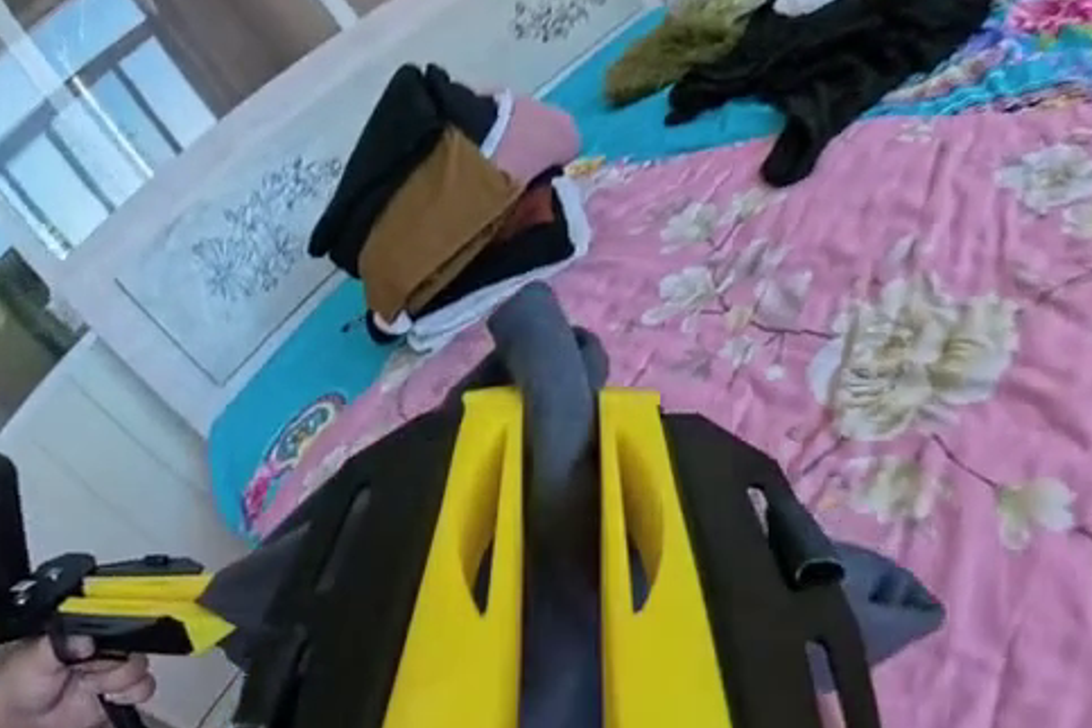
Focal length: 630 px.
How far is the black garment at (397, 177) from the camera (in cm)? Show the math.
Actual size ≈ 27.8 cm
Edge pixels: (344, 270), (453, 82)
Size in the image = √((453 − 344)² + (270 − 82)²) = 217 px
Distance from the camera = focal length × actual size ÷ size in the image = 630 × 27.8 ÷ 217 = 80.7 cm
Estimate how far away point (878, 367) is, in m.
0.445
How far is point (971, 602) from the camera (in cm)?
28.5
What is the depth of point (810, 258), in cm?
57.1
